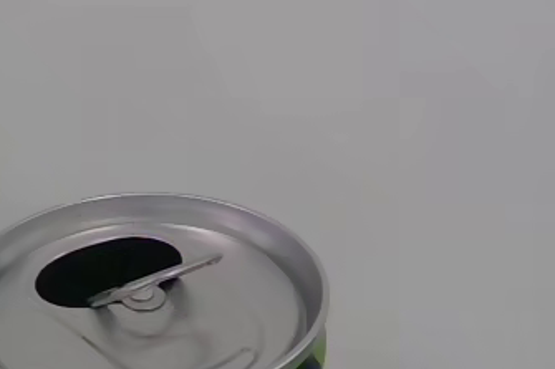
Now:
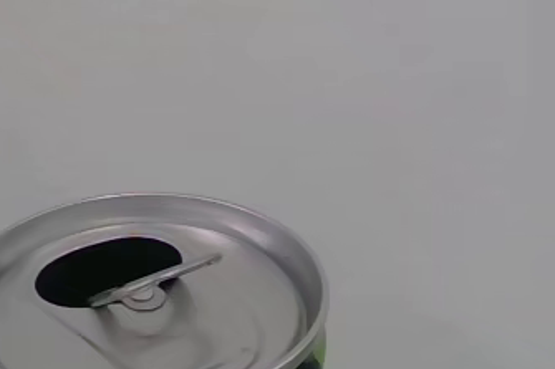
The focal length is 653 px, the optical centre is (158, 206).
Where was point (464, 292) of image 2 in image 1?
[334, 353]
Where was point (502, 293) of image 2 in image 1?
[372, 356]
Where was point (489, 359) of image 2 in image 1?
out of view
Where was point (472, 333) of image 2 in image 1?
out of view
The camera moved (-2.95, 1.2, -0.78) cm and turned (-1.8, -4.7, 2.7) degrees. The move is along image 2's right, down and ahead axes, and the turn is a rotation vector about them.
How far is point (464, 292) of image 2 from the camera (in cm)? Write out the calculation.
Match in image 1: (334, 353)
Lens distortion: small
Corrected for the turn = (334, 353) rotated by (1.8, 4.7, -2.7) degrees = (398, 325)
Shift in x = 398 - 464 = -66 px
Pixels from centre = 398 - 158 = 240 px
Depth = (focal length * move right - pixels from centre * move ahead) / shift = (653 * (-2.95) - 240 * (-0.78)) / (-66) = (-1926.35 - (-187.2)) / (-66) = -1739.15 / (-66) = 26.4 cm
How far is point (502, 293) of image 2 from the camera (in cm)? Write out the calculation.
Match in image 1: (372, 356)
Lens distortion: small
Corrected for the turn = (372, 356) rotated by (1.8, 4.7, -2.7) degrees = (438, 327)
Shift in x = 438 - 502 = -64 px
Pixels from centre = 438 - 158 = 280 px
Depth = (focal length * move right - pixels from centre * move ahead) / shift = (653 * (-2.95) - 280 * (-0.78)) / (-64) = (-1926.35 - (-218.4)) / (-64) = -1707.95 / (-64) = 26.7 cm
